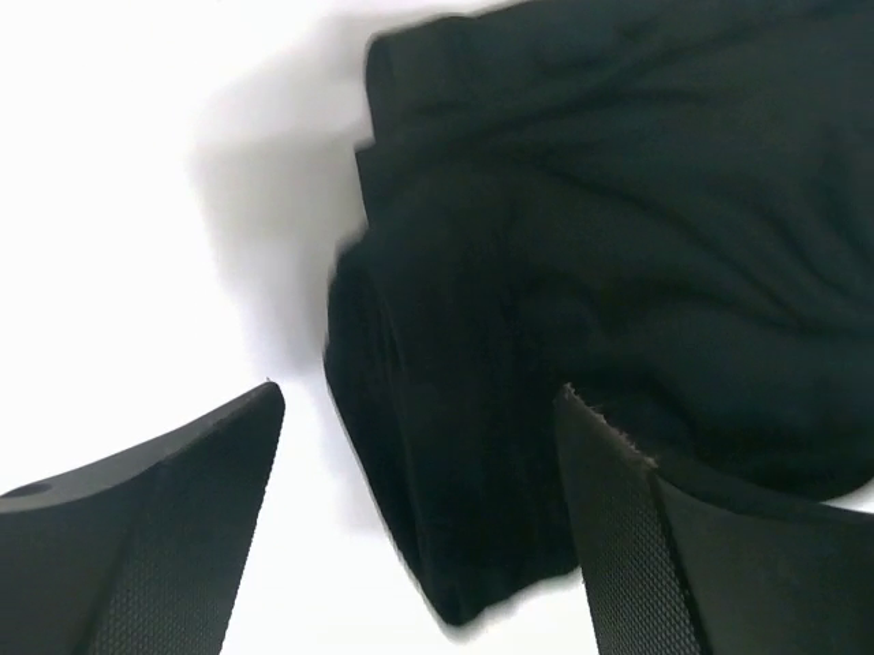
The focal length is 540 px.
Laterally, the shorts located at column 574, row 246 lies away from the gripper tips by 58 millimeters right.
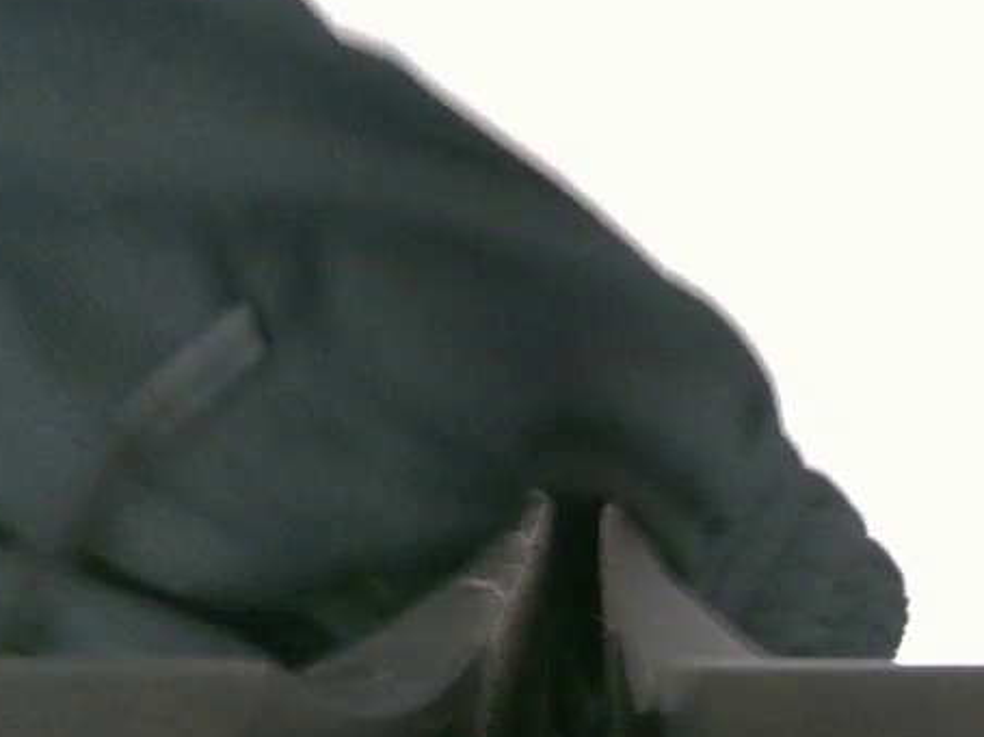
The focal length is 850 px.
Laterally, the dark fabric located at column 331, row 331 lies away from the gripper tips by 50 millimeters left.
